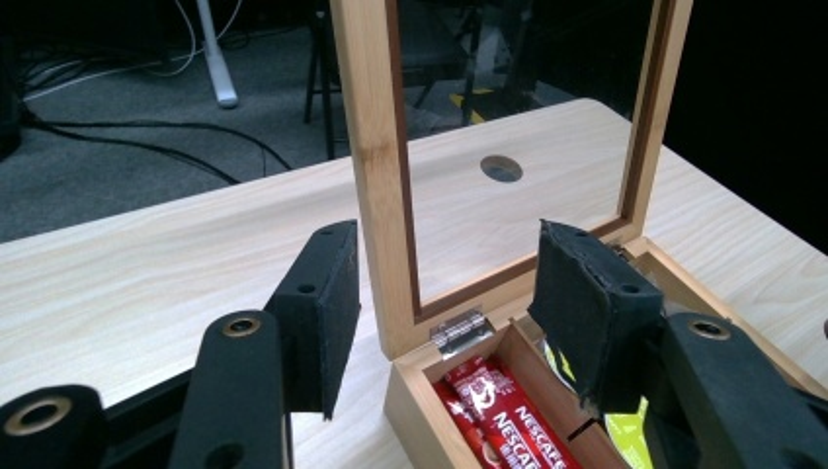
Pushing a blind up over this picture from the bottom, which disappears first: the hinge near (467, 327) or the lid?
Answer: the hinge
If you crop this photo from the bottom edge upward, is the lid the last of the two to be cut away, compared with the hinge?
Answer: yes
